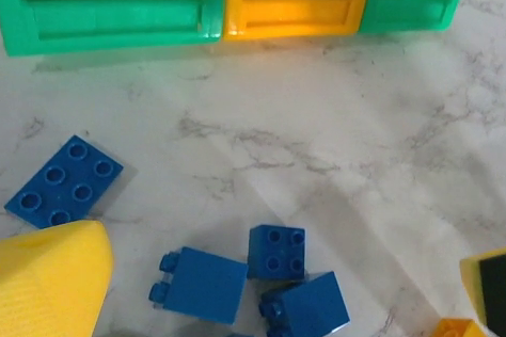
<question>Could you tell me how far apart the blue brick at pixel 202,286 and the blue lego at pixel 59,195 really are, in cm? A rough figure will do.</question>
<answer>9 centimeters</answer>
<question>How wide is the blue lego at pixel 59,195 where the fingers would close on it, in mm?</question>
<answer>31 millimeters</answer>
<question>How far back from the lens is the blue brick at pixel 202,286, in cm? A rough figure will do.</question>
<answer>22 centimeters</answer>
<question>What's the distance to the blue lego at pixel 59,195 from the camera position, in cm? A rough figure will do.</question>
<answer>21 centimeters</answer>
